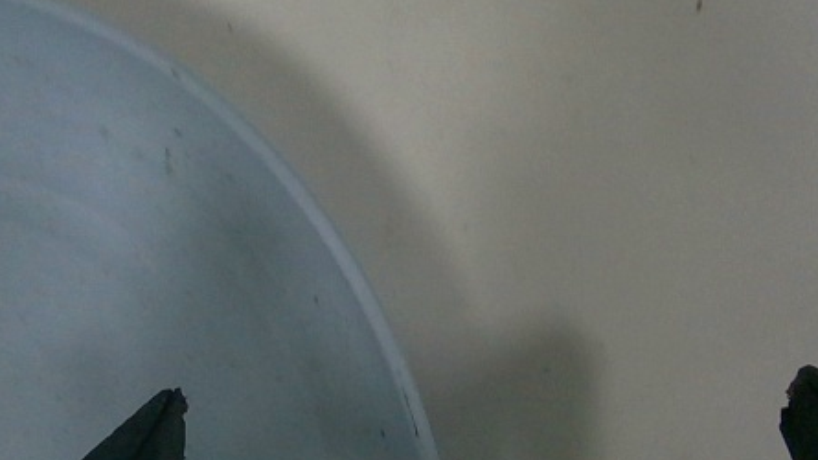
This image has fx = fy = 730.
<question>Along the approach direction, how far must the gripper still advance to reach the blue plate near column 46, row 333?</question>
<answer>3.8 cm along the approach axis.</answer>
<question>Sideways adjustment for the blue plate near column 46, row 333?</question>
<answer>Best guess: 7.6 cm to the left.</answer>
